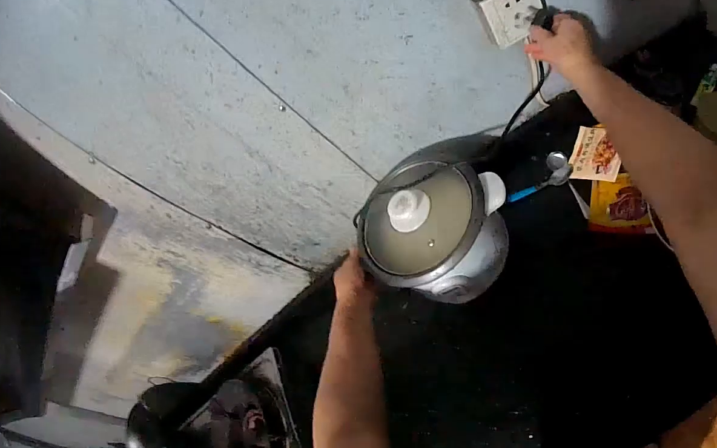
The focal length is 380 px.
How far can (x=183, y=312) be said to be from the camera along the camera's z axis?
719 millimetres

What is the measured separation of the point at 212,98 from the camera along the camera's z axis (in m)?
0.443

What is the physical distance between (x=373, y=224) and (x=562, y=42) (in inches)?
14.08

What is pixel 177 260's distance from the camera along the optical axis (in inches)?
24.24

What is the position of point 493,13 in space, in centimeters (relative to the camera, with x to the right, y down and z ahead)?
(15.4, -27.6, 40.4)

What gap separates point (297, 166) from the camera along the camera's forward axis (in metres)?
0.571

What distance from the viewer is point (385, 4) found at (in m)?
0.412

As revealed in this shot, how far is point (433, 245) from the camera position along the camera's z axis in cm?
47.5

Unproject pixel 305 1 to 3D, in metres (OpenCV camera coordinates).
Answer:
(-0.082, -0.260, 0.389)

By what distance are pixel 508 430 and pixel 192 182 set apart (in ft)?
1.961

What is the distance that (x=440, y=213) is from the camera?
486 millimetres

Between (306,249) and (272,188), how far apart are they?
0.545 feet

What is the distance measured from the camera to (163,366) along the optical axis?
2.668 feet

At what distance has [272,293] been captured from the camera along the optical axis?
30.69 inches

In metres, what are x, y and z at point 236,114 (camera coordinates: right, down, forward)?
(-0.172, -0.144, 0.473)

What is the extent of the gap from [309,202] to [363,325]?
0.831ft

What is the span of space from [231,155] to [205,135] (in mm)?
53
